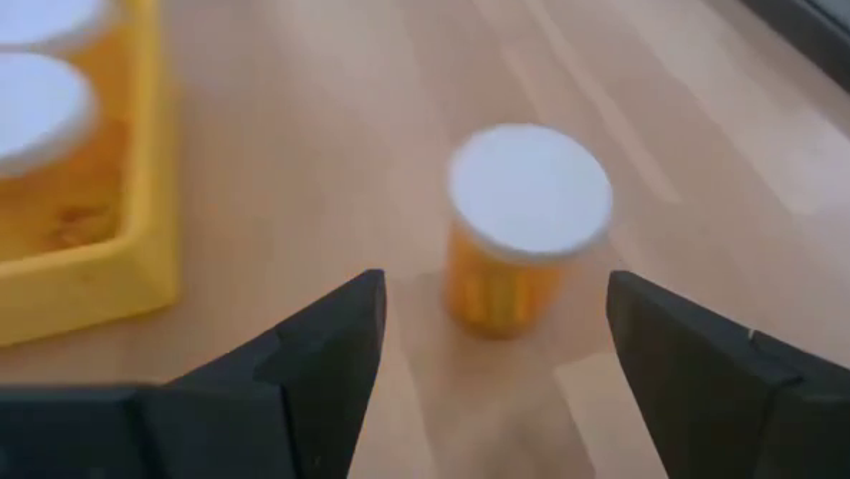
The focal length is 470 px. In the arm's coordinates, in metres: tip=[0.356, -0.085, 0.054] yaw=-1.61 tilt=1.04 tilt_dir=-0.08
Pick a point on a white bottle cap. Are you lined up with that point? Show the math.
White bottle cap: at (59, 15)
Spot straight below the gripper: (475, 386)
Offset right in the image ≈ -0.140 m
Offset up in the image ≈ 0.090 m
Image right, in the arm's axes = (cos(yaw), sin(yaw)) = (cos(-1.61), sin(-1.61)) = (-0.039, -0.999)
Image up, in the arm's axes = (-sin(yaw), cos(yaw)) = (0.999, -0.039)
Move = offset right × image right + offset up × image up = -0.140 × (-0.039, -0.999) + 0.090 × (0.999, -0.039) = (0.095, 0.136) m
Goal = tip + move = (0.356, -0.085) + (0.095, 0.136) = (0.451, 0.051) m
Distance to move = √(0.095² + 0.136²) = 0.166 m
Lined up (within 0.02 m)? 0.166 ≥ 0.02, so no
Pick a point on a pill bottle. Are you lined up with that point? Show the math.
Pill bottle: at (531, 187)
Spot straight below the gripper: (475, 386)
Offset right in the image ≈ 0.008 m
Offset up in the image ≈ 0.028 m
Image right, in the arm's axes = (cos(yaw), sin(yaw)) = (cos(-1.61), sin(-1.61)) = (-0.039, -0.999)
Image up, in the arm's axes = (-sin(yaw), cos(yaw)) = (0.999, -0.039)
Move = offset right × image right + offset up × image up = 0.008 × (-0.039, -0.999) + 0.028 × (0.999, -0.039) = (0.028, -0.009) m
Goal = tip + move = (0.356, -0.085) + (0.028, -0.009) = (0.384, -0.094) m
Distance to move = √(0.028² + (-0.009)²) = 0.029 m
Lined up (within 0.02 m)? 0.029 ≥ 0.02, so no
